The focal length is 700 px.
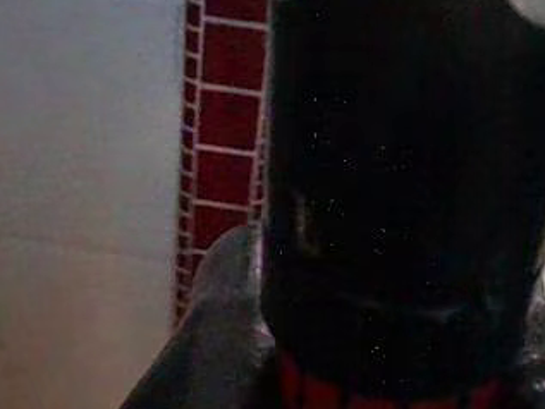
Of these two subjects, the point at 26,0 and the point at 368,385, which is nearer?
the point at 368,385

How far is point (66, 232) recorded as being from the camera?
1.960 ft

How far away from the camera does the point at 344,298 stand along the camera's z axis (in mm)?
56

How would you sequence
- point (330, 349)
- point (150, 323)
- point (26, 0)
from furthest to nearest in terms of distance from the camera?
point (150, 323)
point (26, 0)
point (330, 349)

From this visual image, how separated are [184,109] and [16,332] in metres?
0.31

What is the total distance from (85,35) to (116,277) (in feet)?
0.71

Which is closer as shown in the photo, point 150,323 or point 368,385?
point 368,385

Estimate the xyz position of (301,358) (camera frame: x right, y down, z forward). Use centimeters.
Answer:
(0.3, 1.3, 6.0)

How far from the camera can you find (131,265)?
0.61 meters

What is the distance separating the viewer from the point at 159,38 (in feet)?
1.59

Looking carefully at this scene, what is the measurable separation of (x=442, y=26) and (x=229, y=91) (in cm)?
43.8

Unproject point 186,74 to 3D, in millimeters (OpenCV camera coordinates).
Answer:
(-58, -89, 493)

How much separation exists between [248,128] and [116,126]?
0.335ft

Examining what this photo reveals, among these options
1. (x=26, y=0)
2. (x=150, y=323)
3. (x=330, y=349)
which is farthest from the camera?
(x=150, y=323)

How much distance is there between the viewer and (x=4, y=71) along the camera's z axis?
0.52 metres

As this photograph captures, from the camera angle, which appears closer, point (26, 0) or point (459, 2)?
point (459, 2)

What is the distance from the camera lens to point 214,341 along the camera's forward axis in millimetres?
66

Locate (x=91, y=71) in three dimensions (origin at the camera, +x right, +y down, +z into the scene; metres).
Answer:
(-0.126, -0.094, 0.507)

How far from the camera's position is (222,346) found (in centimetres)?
6.5

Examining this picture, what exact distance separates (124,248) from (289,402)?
547mm

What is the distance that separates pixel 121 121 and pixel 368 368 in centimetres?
48.9

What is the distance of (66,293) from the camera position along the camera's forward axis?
0.64 meters

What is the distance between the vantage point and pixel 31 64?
513 millimetres
